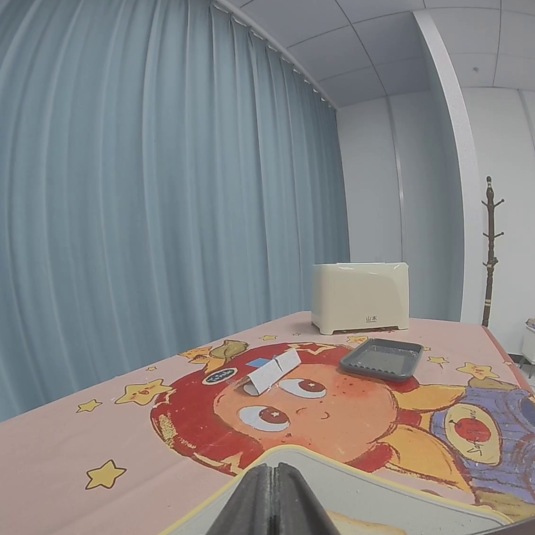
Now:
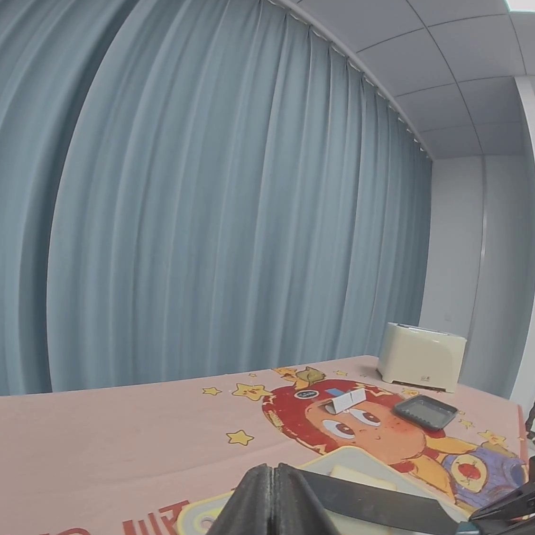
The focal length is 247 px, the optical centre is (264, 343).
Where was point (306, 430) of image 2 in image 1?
[211, 435]
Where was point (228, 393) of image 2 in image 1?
[110, 403]
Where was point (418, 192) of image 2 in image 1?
[325, 142]
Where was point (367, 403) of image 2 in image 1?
[304, 367]
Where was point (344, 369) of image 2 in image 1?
[272, 332]
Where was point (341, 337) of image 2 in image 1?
[273, 303]
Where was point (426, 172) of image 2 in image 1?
[330, 121]
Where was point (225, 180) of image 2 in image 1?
[98, 154]
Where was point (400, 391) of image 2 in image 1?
[344, 341]
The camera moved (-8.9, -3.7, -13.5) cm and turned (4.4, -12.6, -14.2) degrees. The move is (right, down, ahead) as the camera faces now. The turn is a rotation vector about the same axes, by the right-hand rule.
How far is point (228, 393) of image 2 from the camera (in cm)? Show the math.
Match in image 1: (110, 403)
Lens distortion: too large to triangulate
Estimated depth ≈ 47.1 cm
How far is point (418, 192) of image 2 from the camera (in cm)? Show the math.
Match in image 1: (325, 142)
Lens distortion: too large to triangulate
Estimated depth ≈ 203.0 cm
